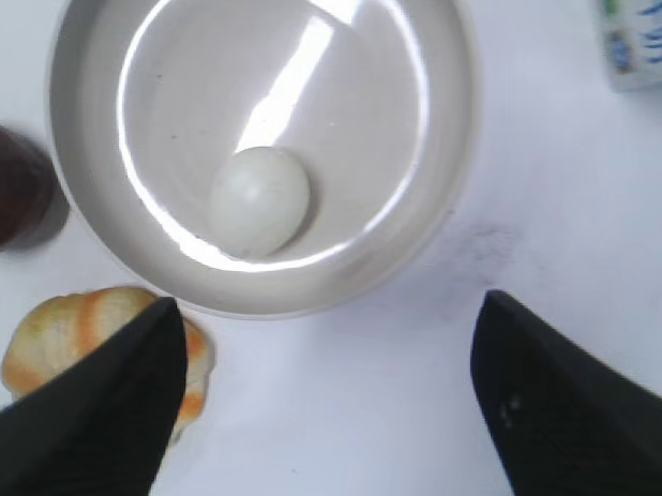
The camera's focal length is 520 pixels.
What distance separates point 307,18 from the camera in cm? 25.1
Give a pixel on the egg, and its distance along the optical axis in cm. 261,201, 25.6 cm
